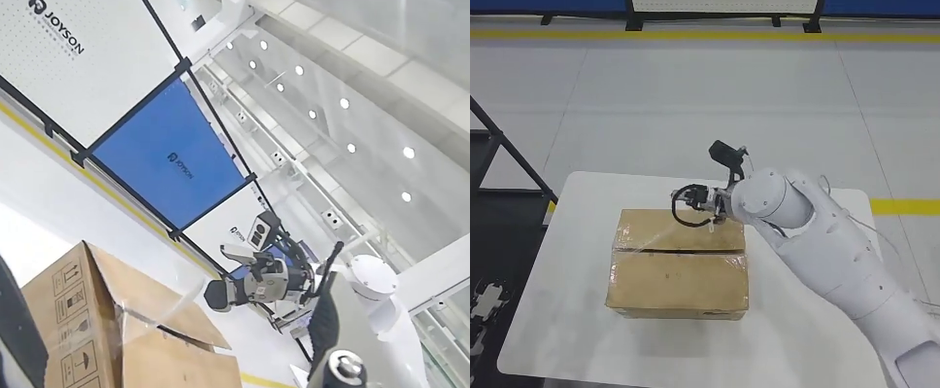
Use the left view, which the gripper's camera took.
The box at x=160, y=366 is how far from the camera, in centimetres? Estimated at 32.8 cm.
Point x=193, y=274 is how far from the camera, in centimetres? Estimated at 357.0 cm.
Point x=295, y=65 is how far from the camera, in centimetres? Estimated at 853.1 cm.
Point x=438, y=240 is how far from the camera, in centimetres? Estimated at 752.2 cm.
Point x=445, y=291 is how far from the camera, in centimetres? Estimated at 681.7 cm.
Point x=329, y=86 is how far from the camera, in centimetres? Estimated at 858.4 cm.
